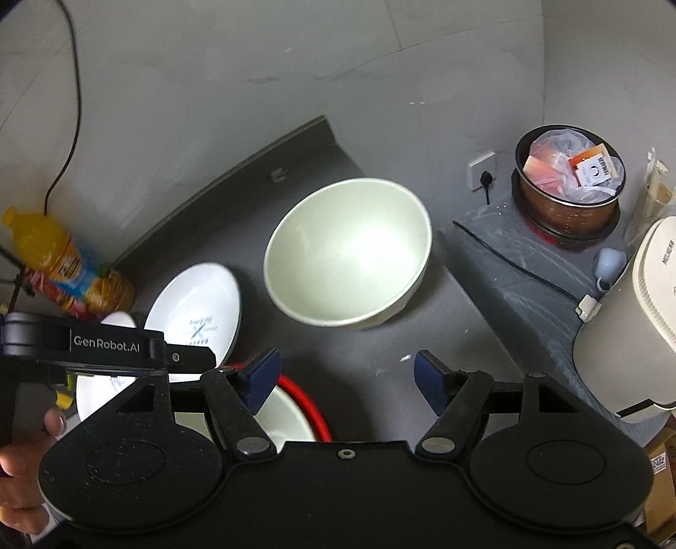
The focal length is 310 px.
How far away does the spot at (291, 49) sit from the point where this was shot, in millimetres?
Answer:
340 millimetres or so.
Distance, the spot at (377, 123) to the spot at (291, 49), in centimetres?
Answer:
Somewhere around 19.5 centimetres.
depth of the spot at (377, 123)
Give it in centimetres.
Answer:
Looks like 47.8 centimetres.
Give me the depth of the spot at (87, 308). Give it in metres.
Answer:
Depth: 0.413 metres.
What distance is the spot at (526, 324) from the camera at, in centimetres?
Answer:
Depth: 45.7 centimetres.
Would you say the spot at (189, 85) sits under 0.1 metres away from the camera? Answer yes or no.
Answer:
No.
